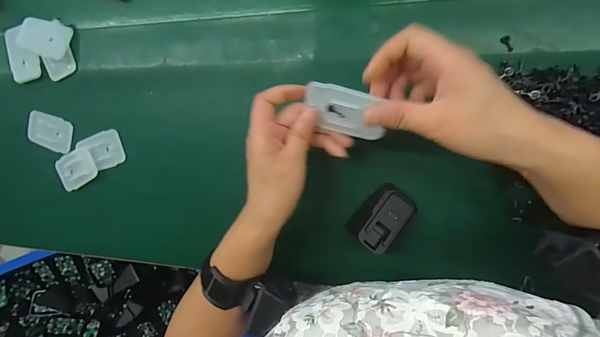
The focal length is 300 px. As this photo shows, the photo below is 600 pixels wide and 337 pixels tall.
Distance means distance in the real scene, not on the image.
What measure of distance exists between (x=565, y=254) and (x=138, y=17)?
0.458 meters

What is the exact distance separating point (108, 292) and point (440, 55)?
2.165 feet

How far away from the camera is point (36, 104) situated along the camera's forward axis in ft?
1.170

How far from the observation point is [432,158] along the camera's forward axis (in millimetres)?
309

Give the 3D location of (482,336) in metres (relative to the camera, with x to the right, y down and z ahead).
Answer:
(0.106, 0.099, 0.188)

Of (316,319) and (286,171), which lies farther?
(286,171)

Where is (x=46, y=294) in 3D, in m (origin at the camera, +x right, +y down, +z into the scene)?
(-0.467, 0.232, 0.529)

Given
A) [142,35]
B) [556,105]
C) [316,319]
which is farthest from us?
[142,35]

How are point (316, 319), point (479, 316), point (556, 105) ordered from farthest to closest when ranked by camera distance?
point (556, 105), point (316, 319), point (479, 316)

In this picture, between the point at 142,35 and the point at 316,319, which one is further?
the point at 142,35

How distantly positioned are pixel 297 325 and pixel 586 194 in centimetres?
20.6

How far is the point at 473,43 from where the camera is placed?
28.5cm

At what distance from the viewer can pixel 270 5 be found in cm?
31.7

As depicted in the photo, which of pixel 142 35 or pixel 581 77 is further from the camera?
pixel 142 35

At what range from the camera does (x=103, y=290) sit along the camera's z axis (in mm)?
557

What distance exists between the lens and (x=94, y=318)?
0.554 meters

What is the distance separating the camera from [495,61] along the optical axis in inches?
11.14

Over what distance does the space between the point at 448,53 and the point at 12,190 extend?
0.923 metres

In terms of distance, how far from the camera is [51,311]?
1.763 feet

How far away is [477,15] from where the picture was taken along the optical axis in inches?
11.14

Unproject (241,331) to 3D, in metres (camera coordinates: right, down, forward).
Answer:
(-0.059, 0.162, 0.300)

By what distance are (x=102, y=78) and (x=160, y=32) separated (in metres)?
0.097

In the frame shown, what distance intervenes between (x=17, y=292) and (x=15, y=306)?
0.042 m
